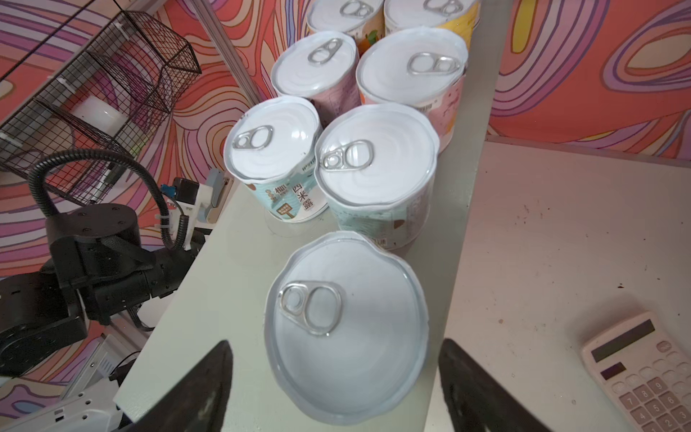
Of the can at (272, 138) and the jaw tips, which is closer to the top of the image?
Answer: The can at (272, 138)
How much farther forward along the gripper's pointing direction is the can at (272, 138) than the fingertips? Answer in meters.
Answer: About 0.120m
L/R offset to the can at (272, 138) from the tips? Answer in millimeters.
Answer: Left: 41mm
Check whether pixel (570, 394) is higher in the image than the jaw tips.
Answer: No
